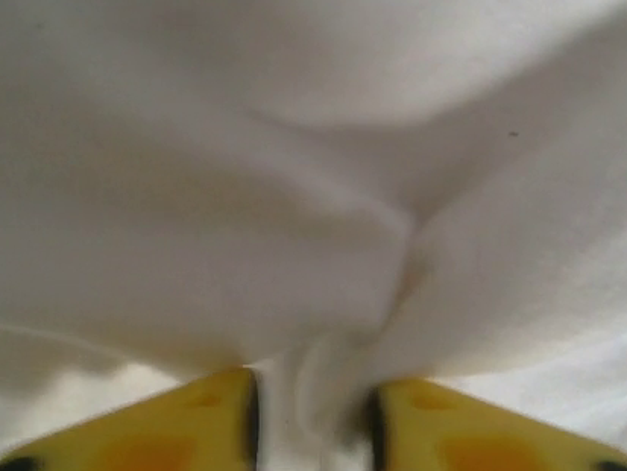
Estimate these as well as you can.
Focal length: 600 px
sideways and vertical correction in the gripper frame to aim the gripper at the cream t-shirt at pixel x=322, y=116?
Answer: 0.1 centimeters right, then 3.8 centimeters up.
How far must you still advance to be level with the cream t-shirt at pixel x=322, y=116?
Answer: 2.3 centimeters.
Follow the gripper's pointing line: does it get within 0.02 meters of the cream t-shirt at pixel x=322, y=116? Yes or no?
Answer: No.
